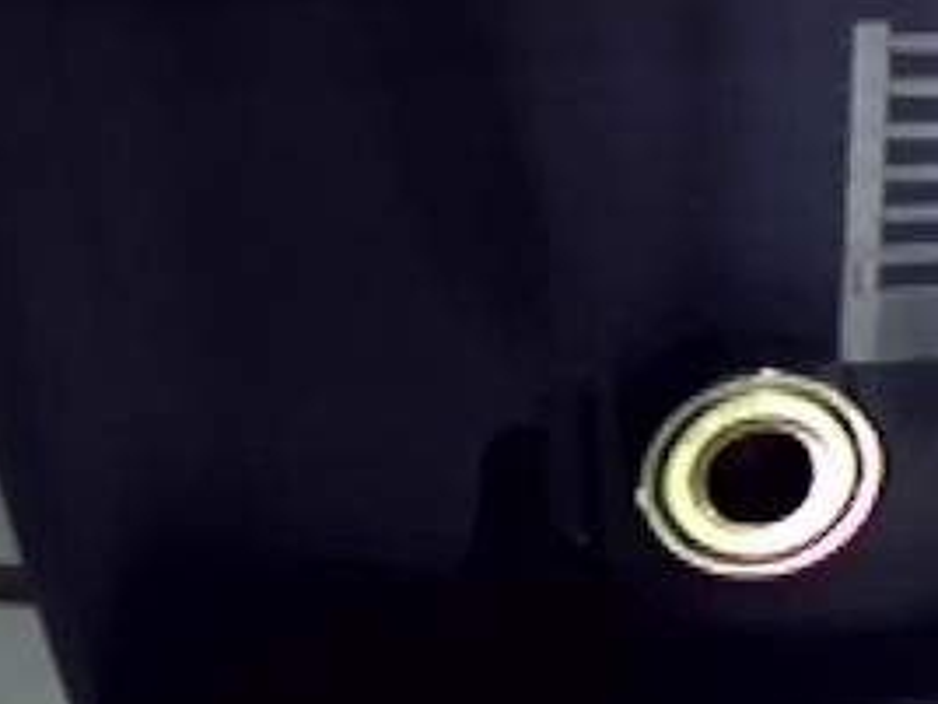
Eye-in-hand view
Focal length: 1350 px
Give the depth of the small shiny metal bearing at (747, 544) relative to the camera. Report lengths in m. Roughly 0.192 meters from the viewpoint.
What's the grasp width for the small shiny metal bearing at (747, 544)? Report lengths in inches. I'd estimate 1.4 inches.
